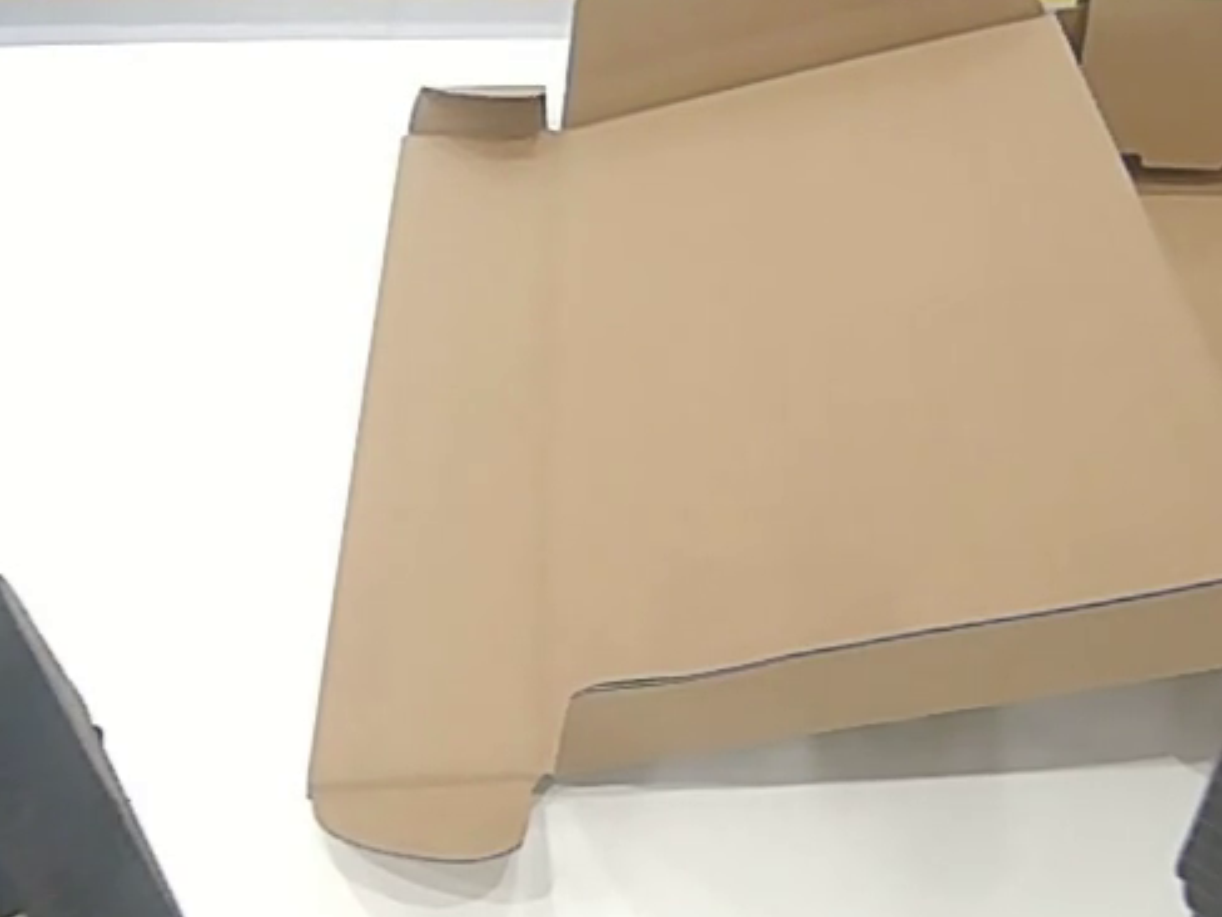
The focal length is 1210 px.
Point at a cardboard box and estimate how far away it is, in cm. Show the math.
Location: (785, 392)
Endpoints: (355, 464), (1159, 263)
Span in the image = sqrt((1159 - 355)**2 + (464 - 263)**2) = 829 px
Real span ~ 26.6 cm
Distance from the camera = focal length * real span / span in the image = 1210 * 26.6 / 829 = 38.8 cm
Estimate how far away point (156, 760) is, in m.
0.335
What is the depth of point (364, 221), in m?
0.475
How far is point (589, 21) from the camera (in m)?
0.482
